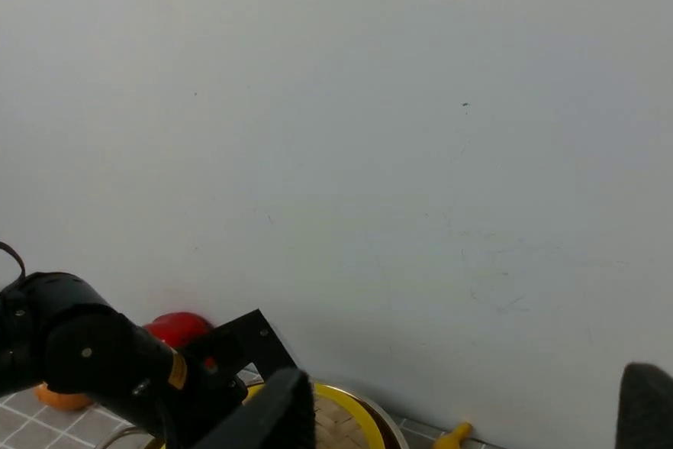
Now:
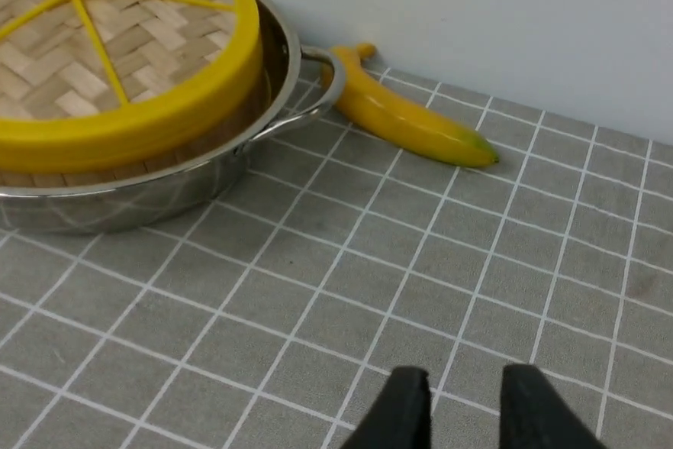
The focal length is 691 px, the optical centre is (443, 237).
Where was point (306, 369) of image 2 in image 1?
out of view
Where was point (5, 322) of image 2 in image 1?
out of view
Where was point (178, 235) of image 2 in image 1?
out of view
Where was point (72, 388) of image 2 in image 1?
out of view
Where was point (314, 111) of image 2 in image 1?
out of view
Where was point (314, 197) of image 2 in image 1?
out of view
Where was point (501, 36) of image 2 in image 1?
[573, 432]
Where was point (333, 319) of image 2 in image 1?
out of view
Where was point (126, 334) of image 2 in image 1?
out of view
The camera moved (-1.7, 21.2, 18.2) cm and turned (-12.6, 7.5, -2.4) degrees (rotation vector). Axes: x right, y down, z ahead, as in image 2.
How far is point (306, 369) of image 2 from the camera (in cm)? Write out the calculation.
In image 1: out of view, so can't triangulate
Depth by eye ≈ 41.4 cm
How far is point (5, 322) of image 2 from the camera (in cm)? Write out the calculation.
In image 1: out of view, so can't triangulate
Depth by eye ≈ 41.3 cm
